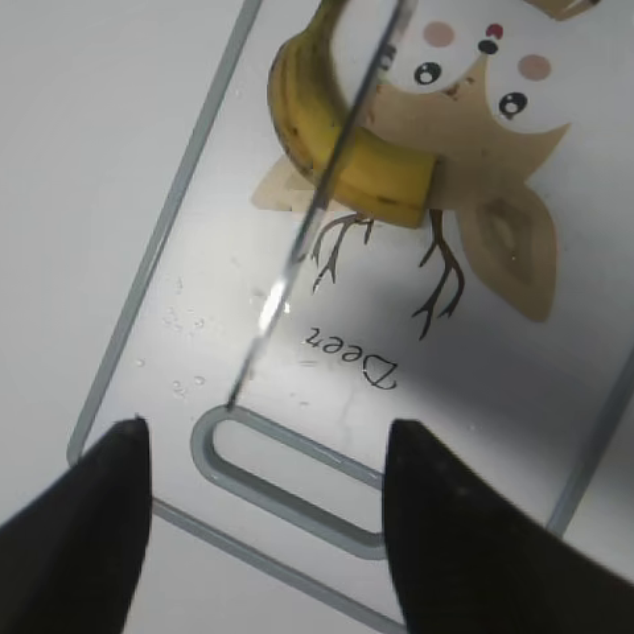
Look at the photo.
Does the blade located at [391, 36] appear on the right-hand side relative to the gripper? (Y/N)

Y

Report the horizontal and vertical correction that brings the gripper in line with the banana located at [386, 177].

5.1cm right, 2.5cm up

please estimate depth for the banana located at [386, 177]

26.4cm

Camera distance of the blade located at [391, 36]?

29.0cm

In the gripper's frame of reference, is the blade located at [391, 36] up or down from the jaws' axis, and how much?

7.9cm up

